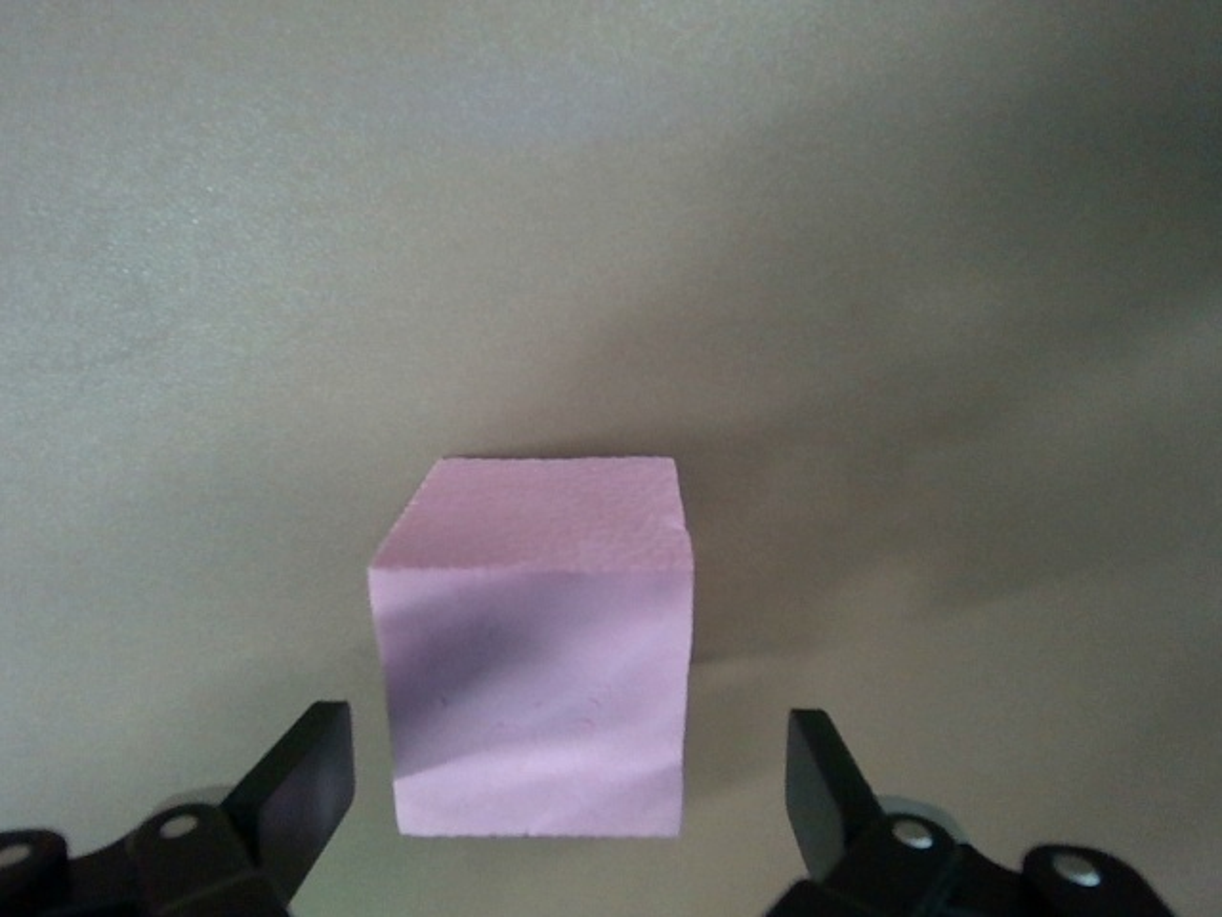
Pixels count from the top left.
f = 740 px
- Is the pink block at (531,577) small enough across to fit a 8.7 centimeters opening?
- Yep.
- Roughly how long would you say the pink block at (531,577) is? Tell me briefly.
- It's about 8.0 centimeters long.
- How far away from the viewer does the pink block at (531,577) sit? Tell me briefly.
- Around 13.0 centimeters.
